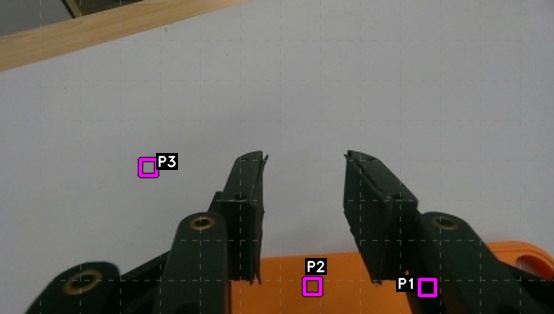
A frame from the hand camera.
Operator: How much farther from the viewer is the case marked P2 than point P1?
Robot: 2.8 inches
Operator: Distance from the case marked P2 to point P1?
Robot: 3.1 inches
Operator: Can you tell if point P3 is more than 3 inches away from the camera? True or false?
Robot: true
